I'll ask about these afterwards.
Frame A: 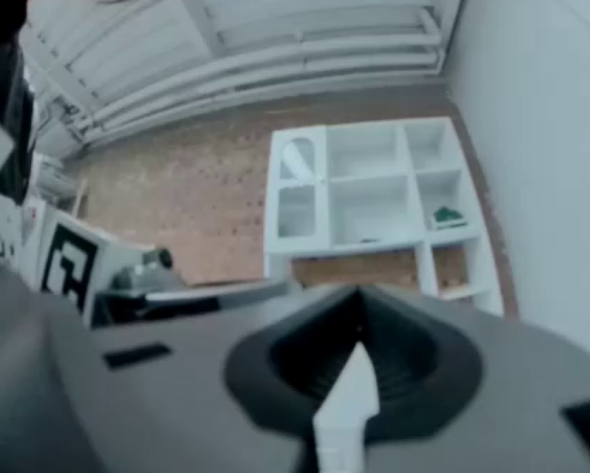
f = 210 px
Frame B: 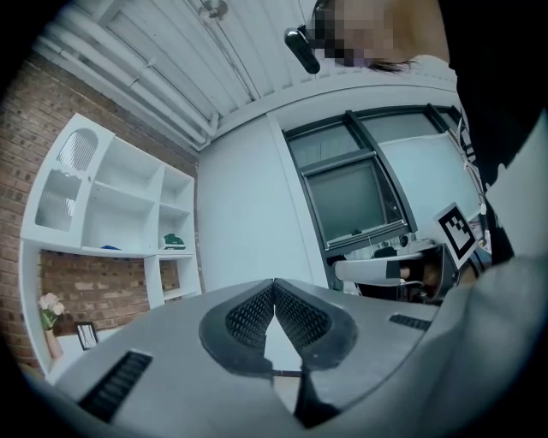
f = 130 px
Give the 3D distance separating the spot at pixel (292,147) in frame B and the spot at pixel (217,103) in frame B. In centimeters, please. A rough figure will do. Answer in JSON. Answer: {"value_cm": 110}
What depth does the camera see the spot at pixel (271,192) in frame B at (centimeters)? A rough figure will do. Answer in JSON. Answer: {"value_cm": 108}
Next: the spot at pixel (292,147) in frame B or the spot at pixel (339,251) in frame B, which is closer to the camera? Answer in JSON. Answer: {"value": "spot at pixel (339,251) in frame B"}
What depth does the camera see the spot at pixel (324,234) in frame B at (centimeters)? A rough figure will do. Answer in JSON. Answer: {"value_cm": 123}
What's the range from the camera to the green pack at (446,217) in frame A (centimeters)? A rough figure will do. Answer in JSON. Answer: {"value_cm": 79}
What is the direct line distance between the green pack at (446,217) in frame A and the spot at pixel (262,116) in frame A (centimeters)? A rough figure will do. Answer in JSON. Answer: {"value_cm": 151}
